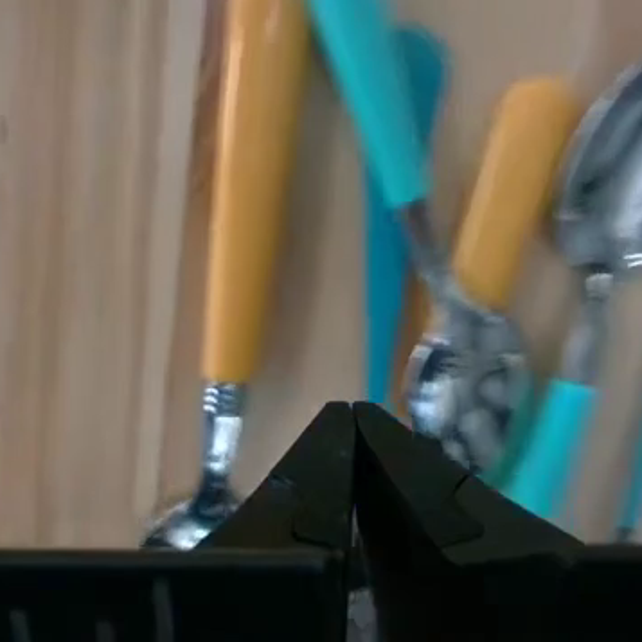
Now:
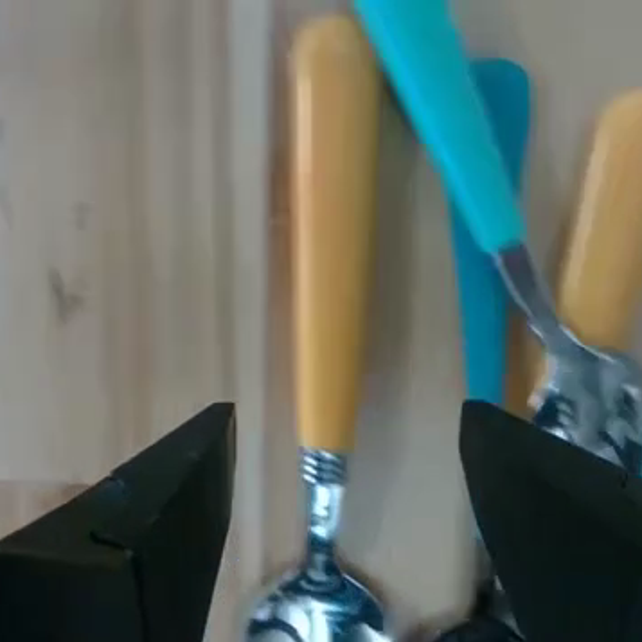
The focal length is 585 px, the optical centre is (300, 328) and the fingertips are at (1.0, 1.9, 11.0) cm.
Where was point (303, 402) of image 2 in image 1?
[210, 337]
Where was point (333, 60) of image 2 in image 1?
[266, 4]
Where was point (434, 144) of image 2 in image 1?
[352, 95]
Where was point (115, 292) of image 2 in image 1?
[32, 209]
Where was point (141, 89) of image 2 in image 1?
[76, 7]
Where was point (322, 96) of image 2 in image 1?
[253, 39]
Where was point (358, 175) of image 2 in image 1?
[281, 117]
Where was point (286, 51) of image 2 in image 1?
out of view
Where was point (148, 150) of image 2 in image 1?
[78, 69]
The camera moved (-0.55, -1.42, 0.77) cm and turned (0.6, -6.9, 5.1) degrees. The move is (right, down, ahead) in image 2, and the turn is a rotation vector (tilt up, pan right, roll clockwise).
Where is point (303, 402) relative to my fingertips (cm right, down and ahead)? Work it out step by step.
Same point in image 1: (210, 337)
Lens distortion: small
With the camera's turn undone = (210, 337) rotated by (-0.6, 6.9, -5.1) degrees = (282, 348)
Disparity in y = 348 − 402 = -54 px
Pixels from centre = 348 − 328 = 20 px
Depth = (focal length × move down − pixels from centre × move ahead) / disparity = (585 × (-1.42) − 20 × 0.77) / (-54) = (-830.7 − 15.4) / (-54) = -846.1 / (-54) = 15.7 cm
Right of the camera = (x − centre x) × depth / focal length = (303 − 300) × 15.7 / 585 = 0.1 cm
Down from the camera = (y − centre y) × depth / focal length = (402 − 328) × 15.7 / 585 = 2.0 cm
From the fingertips = (right, down, depth) − fingertips = (0.1, 2.0, 15.7) − (1.0, 1.9, 11.0) = (-0.9, 0.1, 4.7) cm
If I closed now, would that point be between the fingertips? no
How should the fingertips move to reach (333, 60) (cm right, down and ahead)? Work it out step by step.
Same point in image 1: (266, 4)
Lens distortion: small
With the camera's turn undone = (266, 4) rotated by (-0.6, 6.9, -5.1) degrees = (308, 14)
Disparity in y = 14 − 60 = -46 px
Pixels from centre = 14 − 328 = -314 px
Depth = (focal length × move down − pixels from centre × move ahead) / disparity = (585 × (-1.42) − (-314) × 0.77) / (-46) = (-830.7 − (-241.78)) / (-46) = -588.92 / (-46) = 12.8 cm
Right of the camera = (x − centre x) × depth / focal length = (333 − 300) × 12.8 / 585 = 0.7 cm
Down from the camera = (y − centre y) × depth / focal length = (60 − 328) × 12.8 / 585 = -5.9 cm
From the fingertips = (right, down, depth) − fingertips = (0.7, -5.9, 12.8) − (1.0, 1.9, 11.0) = (-0.3, -7.8, 1.8) cm
If I closed now, would that point be between the fingertips? no
